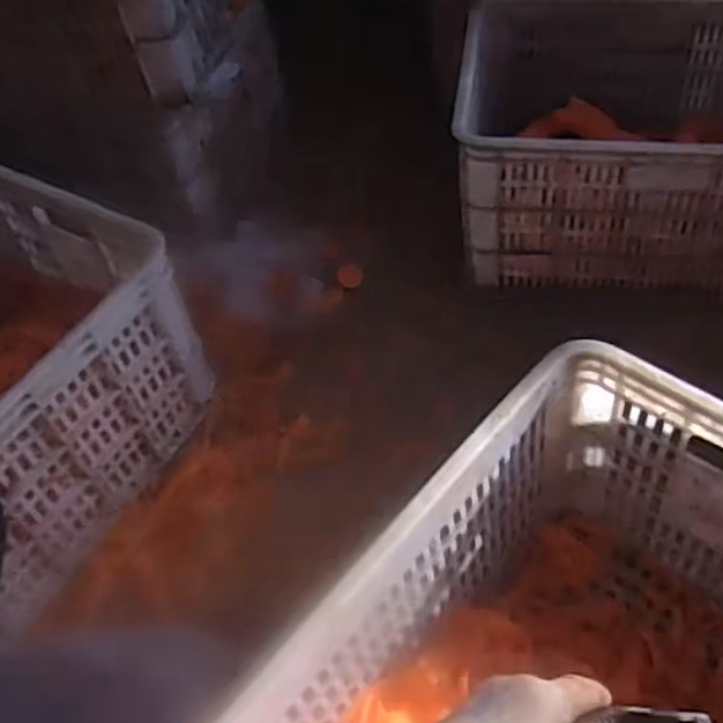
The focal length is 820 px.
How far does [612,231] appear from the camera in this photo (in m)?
1.03

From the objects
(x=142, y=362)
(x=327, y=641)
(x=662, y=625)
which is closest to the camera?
(x=327, y=641)

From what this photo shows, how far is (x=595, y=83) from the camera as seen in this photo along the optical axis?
1.23 m

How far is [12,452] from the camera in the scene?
32.54 inches

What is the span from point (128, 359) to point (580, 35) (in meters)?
0.80

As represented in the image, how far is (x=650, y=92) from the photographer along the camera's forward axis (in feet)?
4.00

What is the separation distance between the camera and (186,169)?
1.12 meters

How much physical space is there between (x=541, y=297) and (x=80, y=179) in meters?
0.63

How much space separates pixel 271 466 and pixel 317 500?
87 mm

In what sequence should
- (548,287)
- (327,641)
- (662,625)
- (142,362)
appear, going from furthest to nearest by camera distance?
(548,287) → (142,362) → (662,625) → (327,641)

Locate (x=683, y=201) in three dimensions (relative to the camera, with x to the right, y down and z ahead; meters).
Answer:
(0.401, -0.200, 0.982)

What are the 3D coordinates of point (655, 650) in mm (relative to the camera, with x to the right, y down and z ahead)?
(292, 287, 784)

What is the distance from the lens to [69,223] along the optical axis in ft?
3.29

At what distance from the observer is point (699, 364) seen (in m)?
1.16

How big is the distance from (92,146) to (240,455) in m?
0.44

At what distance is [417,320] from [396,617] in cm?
53.1

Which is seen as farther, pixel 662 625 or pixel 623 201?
pixel 623 201

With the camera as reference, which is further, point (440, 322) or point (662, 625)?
point (440, 322)

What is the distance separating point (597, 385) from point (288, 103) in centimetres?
92.2

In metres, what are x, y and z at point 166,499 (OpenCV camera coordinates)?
(-0.229, 0.165, 1.007)

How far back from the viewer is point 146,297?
0.90 metres

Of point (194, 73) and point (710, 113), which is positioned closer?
point (194, 73)

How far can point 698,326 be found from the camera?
112.2 centimetres
